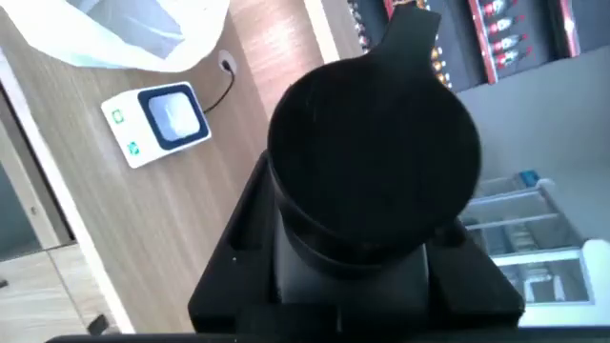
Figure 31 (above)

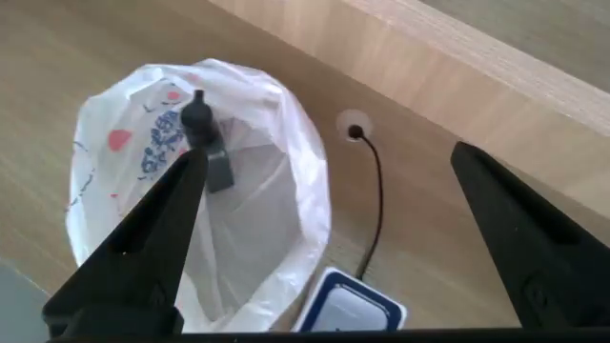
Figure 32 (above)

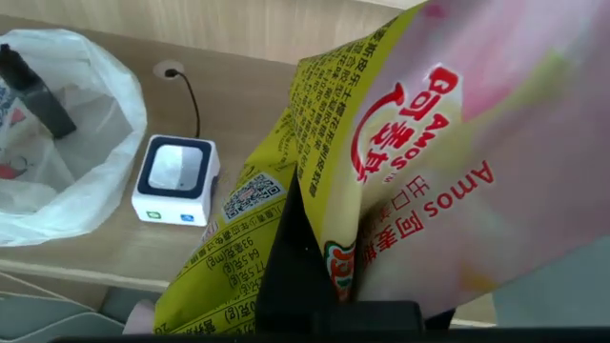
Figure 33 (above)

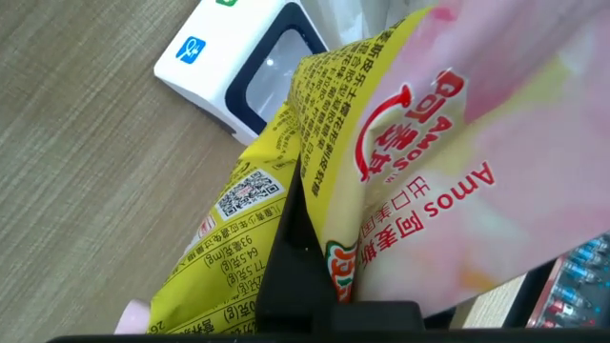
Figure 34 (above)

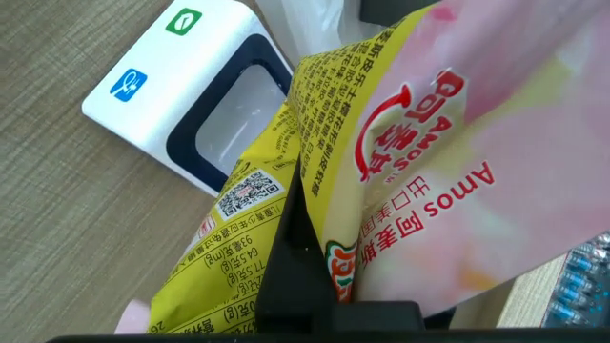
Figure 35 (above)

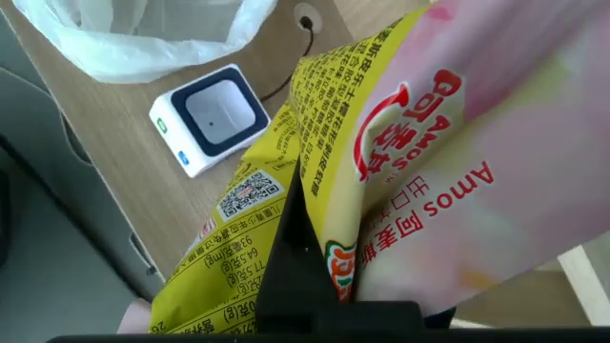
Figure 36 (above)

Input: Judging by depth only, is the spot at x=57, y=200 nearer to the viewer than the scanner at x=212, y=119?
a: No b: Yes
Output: a
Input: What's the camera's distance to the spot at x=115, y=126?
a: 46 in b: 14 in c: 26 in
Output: b
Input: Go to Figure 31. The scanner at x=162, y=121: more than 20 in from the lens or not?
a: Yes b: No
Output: b
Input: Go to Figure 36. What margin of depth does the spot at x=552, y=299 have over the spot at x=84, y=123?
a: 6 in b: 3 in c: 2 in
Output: b
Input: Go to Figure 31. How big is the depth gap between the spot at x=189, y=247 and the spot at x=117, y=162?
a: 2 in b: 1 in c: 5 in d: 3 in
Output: d
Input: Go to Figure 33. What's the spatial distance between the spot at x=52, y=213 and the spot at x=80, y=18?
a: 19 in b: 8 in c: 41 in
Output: a
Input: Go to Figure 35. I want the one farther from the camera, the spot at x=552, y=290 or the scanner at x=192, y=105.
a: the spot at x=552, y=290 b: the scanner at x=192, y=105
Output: a
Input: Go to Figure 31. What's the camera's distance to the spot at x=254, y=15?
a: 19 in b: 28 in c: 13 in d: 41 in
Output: b
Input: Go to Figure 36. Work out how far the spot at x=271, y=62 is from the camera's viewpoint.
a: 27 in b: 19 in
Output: b
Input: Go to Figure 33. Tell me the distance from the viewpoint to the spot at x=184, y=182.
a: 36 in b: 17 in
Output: b
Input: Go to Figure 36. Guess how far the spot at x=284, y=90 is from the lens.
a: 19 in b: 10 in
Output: a
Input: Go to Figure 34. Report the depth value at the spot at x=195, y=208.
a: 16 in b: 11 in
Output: b
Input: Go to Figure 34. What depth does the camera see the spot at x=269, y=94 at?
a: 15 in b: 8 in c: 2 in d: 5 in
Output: b
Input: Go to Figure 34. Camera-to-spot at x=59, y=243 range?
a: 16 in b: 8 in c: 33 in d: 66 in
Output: b
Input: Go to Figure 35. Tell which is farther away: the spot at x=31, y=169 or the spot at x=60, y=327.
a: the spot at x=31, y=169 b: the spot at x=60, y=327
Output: b
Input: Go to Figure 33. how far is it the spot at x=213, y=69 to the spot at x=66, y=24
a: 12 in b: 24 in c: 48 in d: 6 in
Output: a
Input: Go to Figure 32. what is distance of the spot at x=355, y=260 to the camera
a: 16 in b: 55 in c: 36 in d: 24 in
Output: a
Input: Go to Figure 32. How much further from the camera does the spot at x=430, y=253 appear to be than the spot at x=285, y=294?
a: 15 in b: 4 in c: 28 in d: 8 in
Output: b
